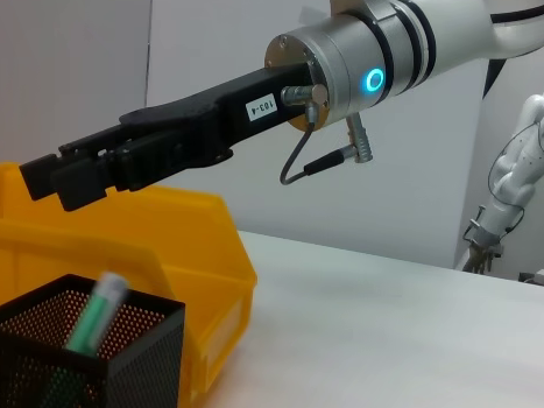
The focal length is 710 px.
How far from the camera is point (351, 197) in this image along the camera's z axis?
0.86 m

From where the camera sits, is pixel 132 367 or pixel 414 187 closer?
pixel 132 367

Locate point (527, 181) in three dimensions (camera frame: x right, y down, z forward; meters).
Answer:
(0.678, -0.061, 1.916)

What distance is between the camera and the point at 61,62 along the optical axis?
2.262ft

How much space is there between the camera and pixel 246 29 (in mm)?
846

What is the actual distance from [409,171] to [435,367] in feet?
1.06

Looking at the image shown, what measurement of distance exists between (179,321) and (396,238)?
547 mm

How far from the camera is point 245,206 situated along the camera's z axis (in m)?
0.90

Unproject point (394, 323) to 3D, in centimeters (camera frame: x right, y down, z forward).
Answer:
(11.0, 10.7, 64.3)

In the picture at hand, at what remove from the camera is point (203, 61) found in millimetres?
866

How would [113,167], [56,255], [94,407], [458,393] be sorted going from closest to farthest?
1. [94,407]
2. [113,167]
3. [56,255]
4. [458,393]

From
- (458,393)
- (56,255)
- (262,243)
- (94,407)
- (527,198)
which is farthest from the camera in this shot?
(527,198)

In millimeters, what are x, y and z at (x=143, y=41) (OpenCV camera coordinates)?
(-156, -198, 859)

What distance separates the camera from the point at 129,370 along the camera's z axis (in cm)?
31.3

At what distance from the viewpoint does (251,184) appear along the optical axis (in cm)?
89.0

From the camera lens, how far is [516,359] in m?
0.60

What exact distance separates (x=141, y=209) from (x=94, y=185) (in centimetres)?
18.3

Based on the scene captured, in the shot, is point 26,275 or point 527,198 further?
point 527,198

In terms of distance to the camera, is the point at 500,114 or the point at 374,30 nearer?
the point at 374,30

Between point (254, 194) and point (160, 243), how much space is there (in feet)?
1.18

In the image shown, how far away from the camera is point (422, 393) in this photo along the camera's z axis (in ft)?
1.73

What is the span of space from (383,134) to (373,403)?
40.8 cm

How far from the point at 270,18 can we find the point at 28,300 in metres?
0.57
